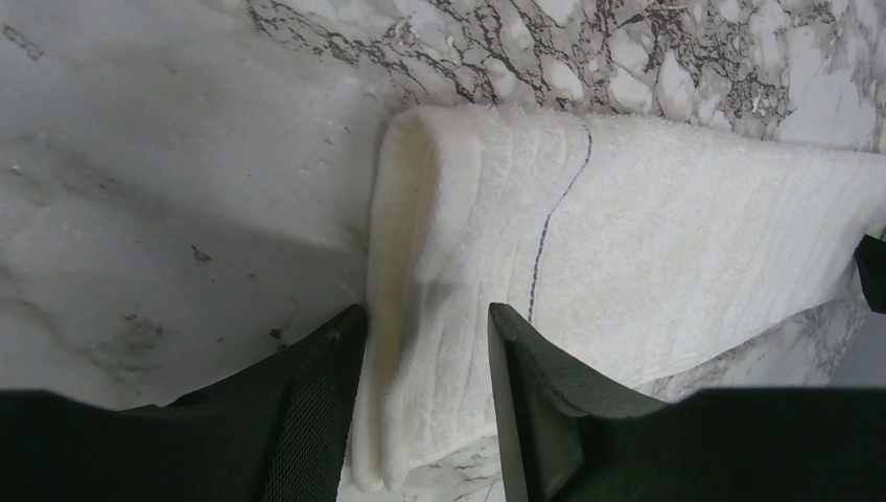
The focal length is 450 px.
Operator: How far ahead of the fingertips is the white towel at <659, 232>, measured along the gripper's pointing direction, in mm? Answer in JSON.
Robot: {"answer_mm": 72}
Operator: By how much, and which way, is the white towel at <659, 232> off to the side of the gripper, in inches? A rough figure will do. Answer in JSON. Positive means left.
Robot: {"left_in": -5}
